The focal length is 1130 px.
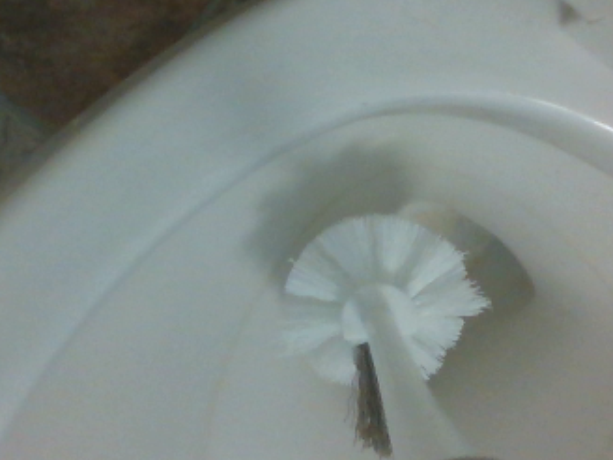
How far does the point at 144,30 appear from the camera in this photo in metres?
0.67

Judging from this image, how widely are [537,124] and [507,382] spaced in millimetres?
222

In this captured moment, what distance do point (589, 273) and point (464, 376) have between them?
90 mm

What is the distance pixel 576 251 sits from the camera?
47.0 cm

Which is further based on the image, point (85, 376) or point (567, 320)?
point (567, 320)

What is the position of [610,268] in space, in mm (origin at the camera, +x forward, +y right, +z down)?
(468, 122, 15)

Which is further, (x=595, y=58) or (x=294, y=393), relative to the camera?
(x=294, y=393)

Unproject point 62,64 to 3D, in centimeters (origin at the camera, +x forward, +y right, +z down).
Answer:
(66.6, -14.6, -9.9)

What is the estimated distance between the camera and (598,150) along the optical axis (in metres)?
0.34

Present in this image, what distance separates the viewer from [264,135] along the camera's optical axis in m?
0.32

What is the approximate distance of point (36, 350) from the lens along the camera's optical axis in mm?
316

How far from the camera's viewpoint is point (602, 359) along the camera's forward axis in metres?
0.50

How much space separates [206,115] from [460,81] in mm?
74

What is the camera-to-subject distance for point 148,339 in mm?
395

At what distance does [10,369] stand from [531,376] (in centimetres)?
28.2

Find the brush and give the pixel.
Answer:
(378, 301)

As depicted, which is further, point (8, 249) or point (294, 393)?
point (294, 393)

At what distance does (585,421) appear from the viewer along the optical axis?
50.7cm
